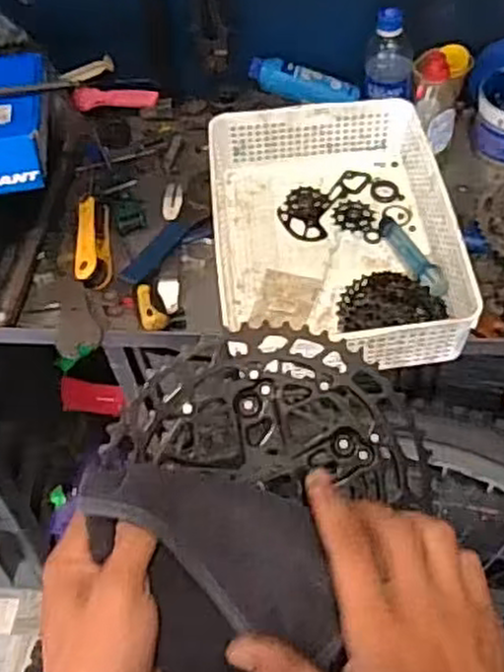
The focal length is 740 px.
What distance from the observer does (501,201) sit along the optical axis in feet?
2.77

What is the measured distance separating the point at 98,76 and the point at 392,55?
1.332ft

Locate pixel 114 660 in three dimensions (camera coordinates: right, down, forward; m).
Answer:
(-0.064, 0.152, 0.369)

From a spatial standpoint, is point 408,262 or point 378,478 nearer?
point 378,478

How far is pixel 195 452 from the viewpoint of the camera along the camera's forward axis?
0.44 meters

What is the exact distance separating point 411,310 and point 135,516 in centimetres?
44.5

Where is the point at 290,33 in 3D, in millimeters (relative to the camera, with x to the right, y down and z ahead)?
(51, -397, 933)

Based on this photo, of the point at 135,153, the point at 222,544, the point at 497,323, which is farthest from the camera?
the point at 135,153

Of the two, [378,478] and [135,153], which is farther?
[135,153]

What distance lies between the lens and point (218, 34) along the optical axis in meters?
0.94

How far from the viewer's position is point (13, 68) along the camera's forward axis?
0.86m

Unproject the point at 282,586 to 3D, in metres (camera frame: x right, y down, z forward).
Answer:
(0.018, 0.137, 0.421)

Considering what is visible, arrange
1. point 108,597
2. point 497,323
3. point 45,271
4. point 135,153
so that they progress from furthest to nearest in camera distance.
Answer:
point 135,153 > point 45,271 > point 497,323 > point 108,597

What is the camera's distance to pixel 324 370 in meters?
0.45

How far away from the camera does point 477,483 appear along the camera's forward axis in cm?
85.2

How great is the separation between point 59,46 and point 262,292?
1.532 ft

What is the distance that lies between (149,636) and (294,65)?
0.78 meters

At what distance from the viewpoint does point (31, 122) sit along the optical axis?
0.78 metres

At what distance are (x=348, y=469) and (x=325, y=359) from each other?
0.219ft

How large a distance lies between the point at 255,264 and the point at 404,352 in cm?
20.8

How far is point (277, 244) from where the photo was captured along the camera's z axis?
844mm

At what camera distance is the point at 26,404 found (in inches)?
49.00

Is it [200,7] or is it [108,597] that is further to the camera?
[200,7]
